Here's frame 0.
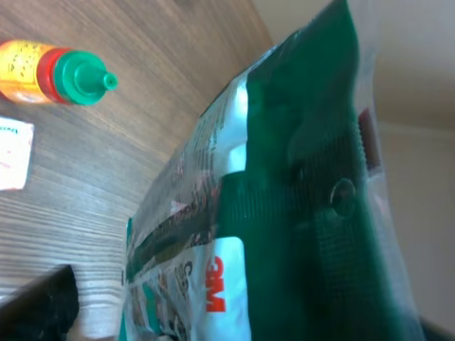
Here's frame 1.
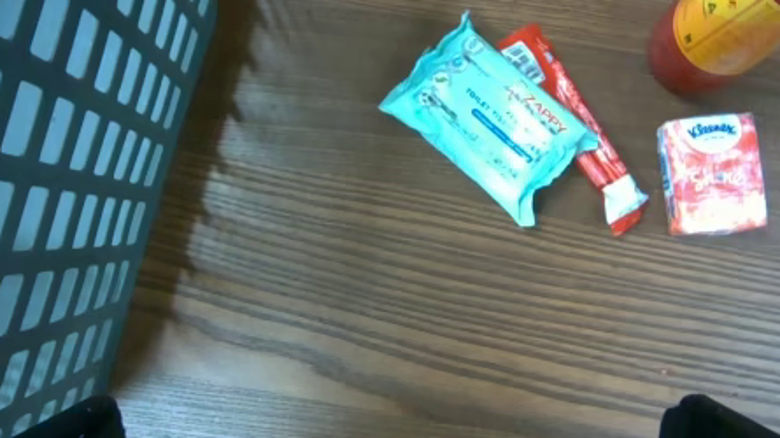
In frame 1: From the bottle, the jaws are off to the left as seen in the photo.
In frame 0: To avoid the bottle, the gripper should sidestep right.
